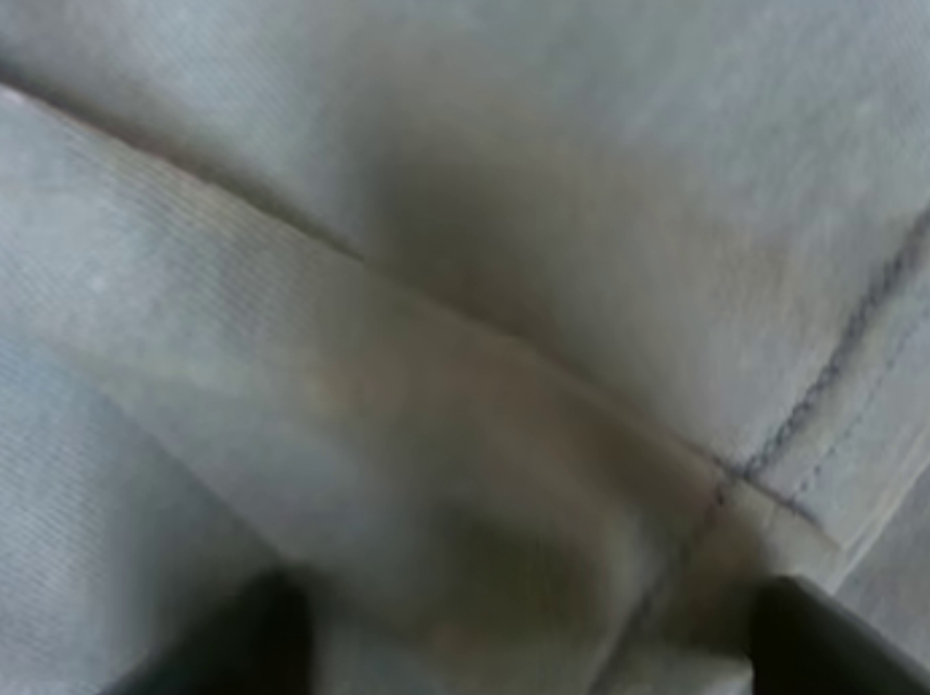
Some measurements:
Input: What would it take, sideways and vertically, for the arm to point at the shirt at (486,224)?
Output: Left by 0.5 centimetres; up by 3.8 centimetres
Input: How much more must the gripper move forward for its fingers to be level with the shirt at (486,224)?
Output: Roughly 2.1 centimetres
